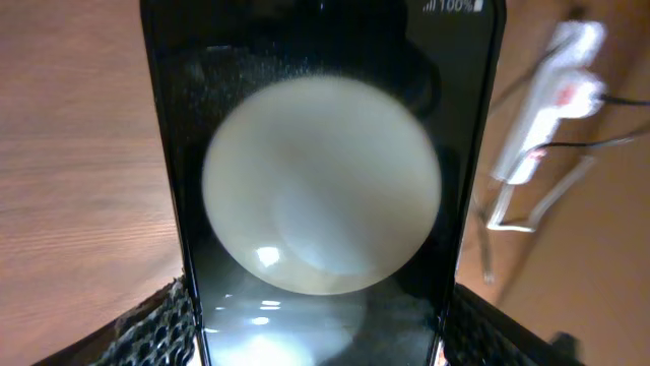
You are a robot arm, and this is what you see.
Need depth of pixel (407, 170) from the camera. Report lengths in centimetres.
roughly 7.6cm
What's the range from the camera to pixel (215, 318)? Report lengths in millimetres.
roughly 90mm
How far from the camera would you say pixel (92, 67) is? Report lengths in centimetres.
roughly 14.7cm
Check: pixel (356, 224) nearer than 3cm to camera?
no
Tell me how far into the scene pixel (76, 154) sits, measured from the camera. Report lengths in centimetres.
roughly 15.7cm
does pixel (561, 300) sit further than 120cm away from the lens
no
